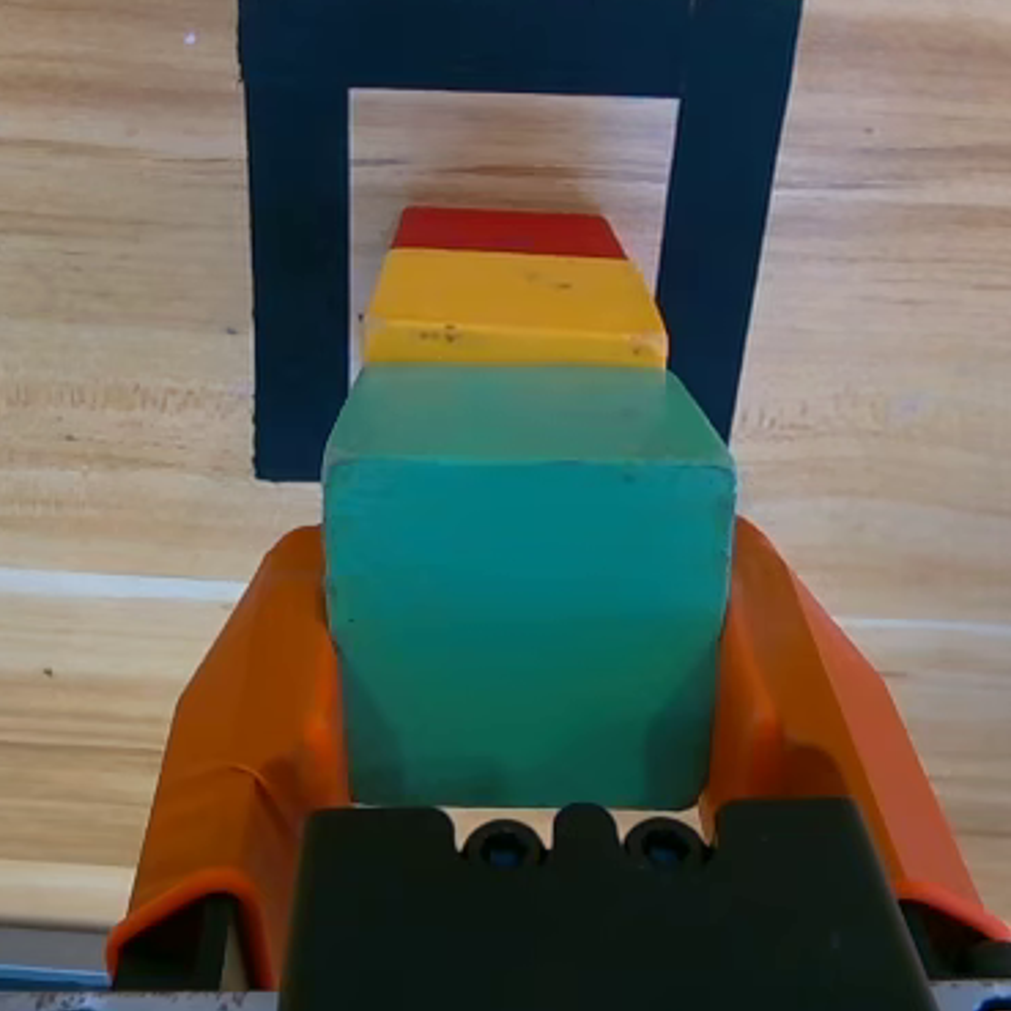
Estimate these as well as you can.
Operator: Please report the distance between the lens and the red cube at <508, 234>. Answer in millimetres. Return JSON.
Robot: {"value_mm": 189}
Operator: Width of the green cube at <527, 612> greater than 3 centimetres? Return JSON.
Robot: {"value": true}
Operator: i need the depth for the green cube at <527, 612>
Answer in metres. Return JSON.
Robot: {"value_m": 0.114}
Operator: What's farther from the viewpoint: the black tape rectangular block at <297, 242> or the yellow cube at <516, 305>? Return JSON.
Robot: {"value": "black tape rectangular block"}
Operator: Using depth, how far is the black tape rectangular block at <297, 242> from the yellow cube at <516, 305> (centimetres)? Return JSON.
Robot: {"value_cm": 8.2}
